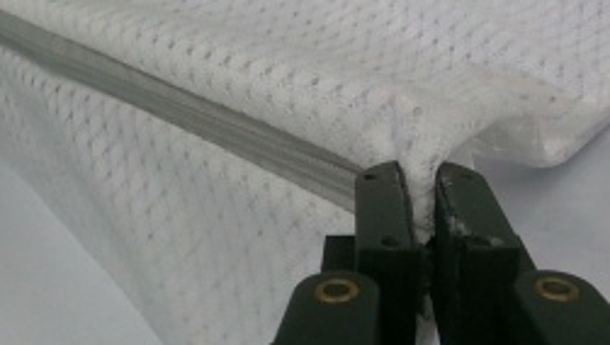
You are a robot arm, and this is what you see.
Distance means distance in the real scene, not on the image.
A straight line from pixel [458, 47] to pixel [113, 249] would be 14.7 cm long.
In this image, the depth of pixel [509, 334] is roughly 6.9 cm.
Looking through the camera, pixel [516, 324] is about 6.6 cm away.
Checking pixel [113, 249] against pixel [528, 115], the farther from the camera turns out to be pixel [113, 249].
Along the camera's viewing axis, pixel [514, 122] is 14.9 cm out.
